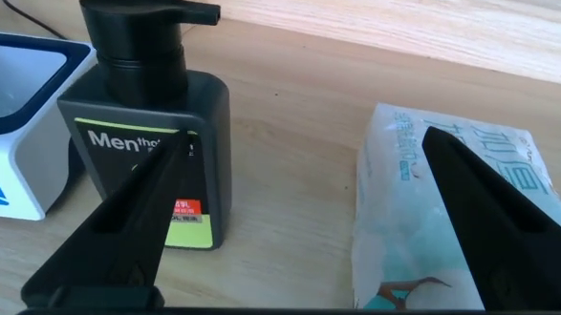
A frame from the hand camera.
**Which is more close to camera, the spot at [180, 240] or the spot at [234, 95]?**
Looks like the spot at [180, 240].

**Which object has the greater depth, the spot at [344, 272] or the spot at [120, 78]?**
The spot at [344, 272].

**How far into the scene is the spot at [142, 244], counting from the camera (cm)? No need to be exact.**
8 centimeters or so.

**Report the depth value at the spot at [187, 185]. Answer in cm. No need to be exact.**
Roughly 15 centimeters.

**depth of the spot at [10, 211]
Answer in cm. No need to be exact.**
It's roughly 18 centimeters from the lens.

